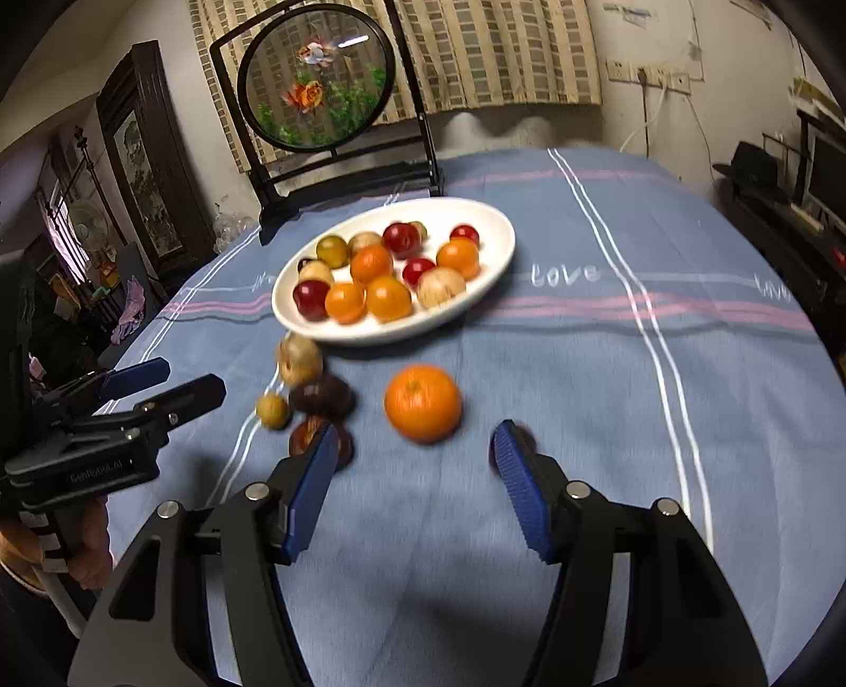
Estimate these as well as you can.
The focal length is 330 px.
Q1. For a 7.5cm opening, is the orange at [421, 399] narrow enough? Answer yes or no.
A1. yes

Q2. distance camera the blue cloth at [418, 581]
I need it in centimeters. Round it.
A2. about 13cm

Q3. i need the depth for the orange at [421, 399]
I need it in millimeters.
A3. about 178mm

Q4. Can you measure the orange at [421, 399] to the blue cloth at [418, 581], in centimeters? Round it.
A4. about 10cm

